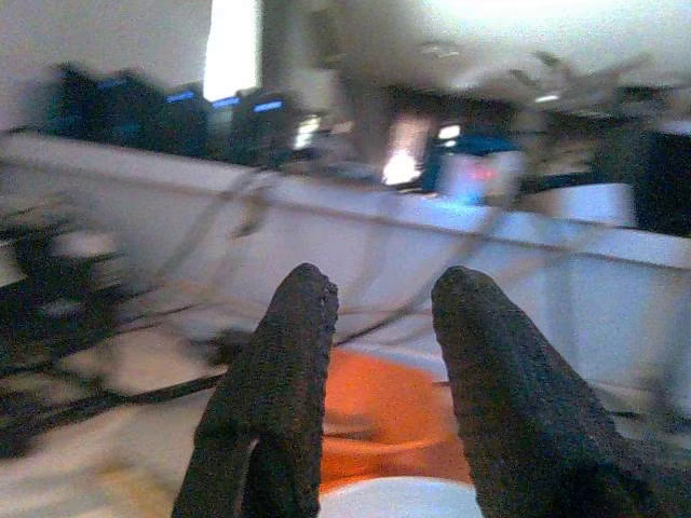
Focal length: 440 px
1. Estimate the camera's range to the spot at pixel (539, 260). Report lengths in metres. Answer in JSON.
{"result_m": 0.512}
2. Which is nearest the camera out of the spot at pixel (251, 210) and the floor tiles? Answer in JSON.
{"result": null}
3. how far away is the orange bowl from the camera in this shot
Report lengths in metres. Answer in JSON.
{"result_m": 0.399}
